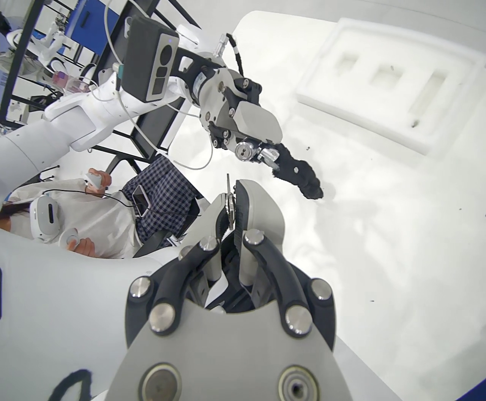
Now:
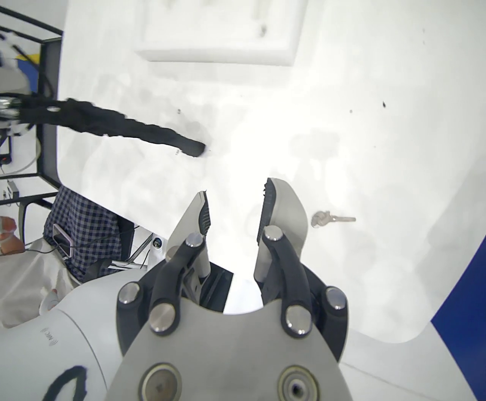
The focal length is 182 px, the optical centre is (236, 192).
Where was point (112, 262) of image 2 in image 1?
[171, 235]
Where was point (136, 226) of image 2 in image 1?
[199, 214]
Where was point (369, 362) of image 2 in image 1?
out of view
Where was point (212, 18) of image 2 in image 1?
[375, 95]
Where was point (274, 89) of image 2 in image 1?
[403, 166]
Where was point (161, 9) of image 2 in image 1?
[331, 70]
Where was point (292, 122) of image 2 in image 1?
[409, 198]
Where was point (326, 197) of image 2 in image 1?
[415, 269]
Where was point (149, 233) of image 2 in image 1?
hidden
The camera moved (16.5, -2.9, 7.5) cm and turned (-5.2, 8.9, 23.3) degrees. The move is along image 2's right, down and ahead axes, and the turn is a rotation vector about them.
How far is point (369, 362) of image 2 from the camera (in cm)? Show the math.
Match in image 1: out of view, so can't triangulate
Depth: about 88.0 cm
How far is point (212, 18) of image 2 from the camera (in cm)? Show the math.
Match in image 1: (375, 95)
Lens distortion: too large to triangulate
Depth: about 28.4 cm
